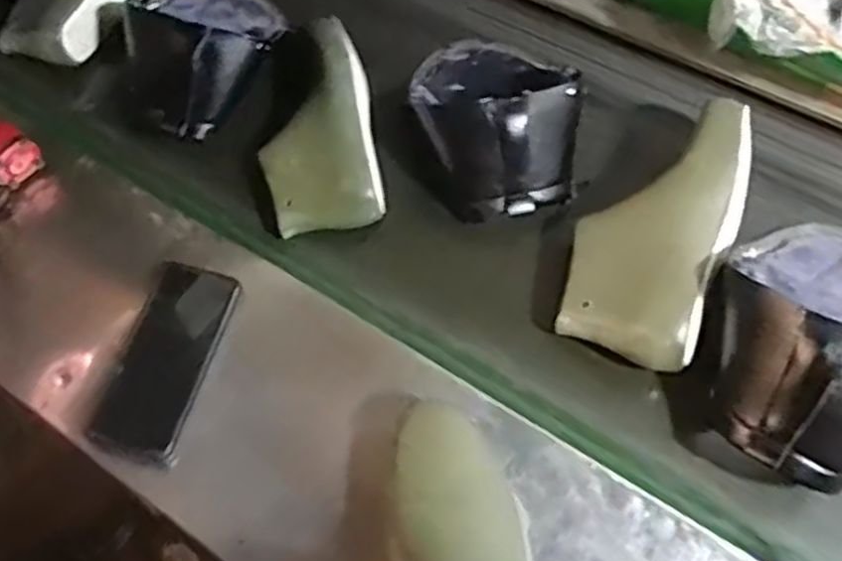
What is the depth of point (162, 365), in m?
0.673
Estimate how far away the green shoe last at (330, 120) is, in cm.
82.8
